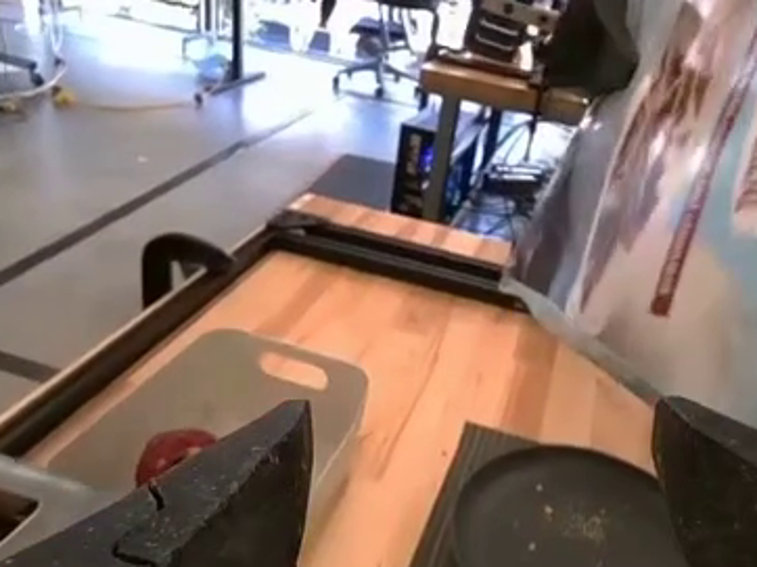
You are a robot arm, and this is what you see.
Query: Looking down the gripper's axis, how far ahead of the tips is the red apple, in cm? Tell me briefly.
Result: Still 26.5 centimeters.
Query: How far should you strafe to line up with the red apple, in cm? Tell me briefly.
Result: Around 16.5 centimeters left.
